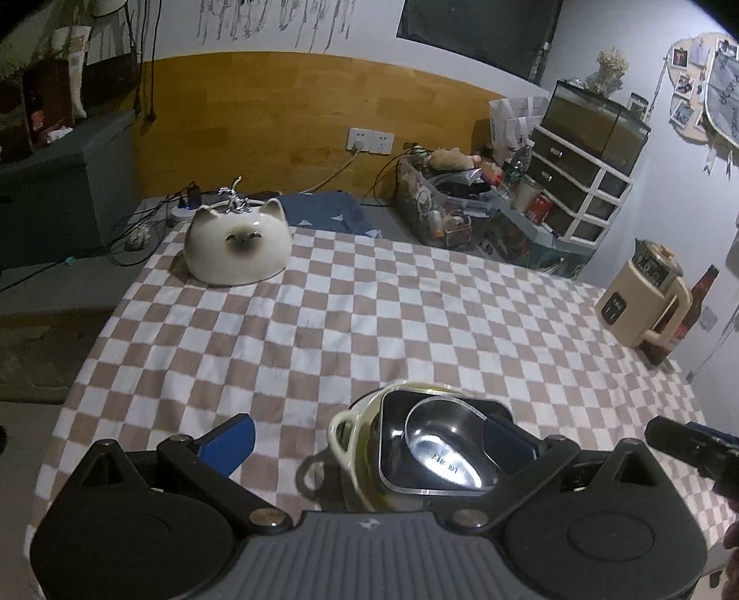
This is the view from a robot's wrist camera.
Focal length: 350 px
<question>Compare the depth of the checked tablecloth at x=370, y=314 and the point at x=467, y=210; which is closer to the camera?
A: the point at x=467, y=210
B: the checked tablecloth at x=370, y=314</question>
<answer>B</answer>
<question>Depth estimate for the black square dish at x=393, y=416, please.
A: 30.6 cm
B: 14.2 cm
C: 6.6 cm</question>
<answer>A</answer>
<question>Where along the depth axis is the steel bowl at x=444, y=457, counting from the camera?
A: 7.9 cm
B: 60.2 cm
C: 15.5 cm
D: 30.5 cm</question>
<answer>D</answer>
